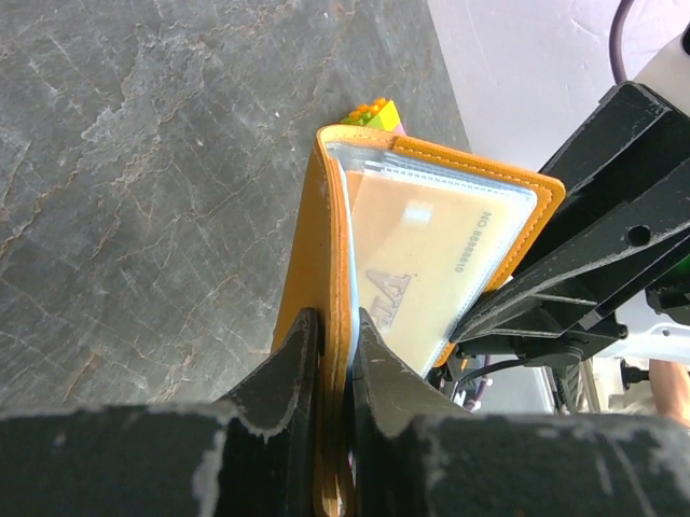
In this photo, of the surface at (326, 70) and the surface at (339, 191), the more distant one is the surface at (326, 70).
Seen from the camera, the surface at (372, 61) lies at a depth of 42.1 cm.
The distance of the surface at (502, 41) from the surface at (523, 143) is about 13.8 cm.
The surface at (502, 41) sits 59.5 cm from the camera.
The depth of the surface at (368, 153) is 13.7 cm.
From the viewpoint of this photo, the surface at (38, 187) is 16.9 cm away.
